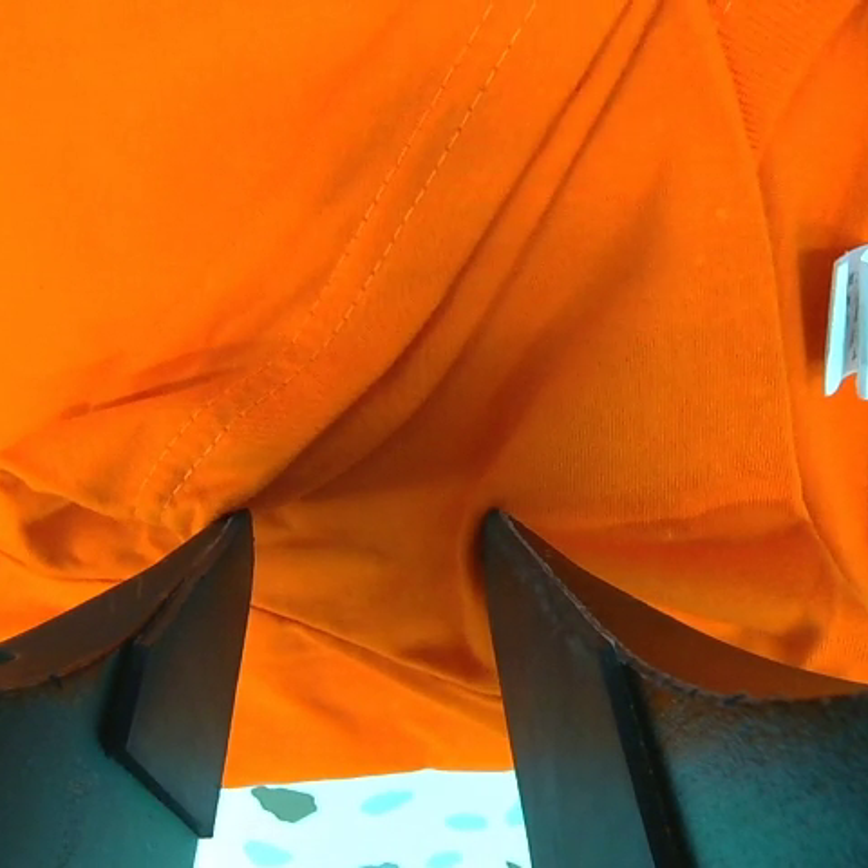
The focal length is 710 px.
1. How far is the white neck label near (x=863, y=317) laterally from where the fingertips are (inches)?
right by 3.7 inches
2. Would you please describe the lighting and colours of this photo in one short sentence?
The photo is brightly lit, with very vivid, saturated colours.
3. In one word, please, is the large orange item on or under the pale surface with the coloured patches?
On
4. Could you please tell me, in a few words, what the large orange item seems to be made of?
Soft knitted fabric
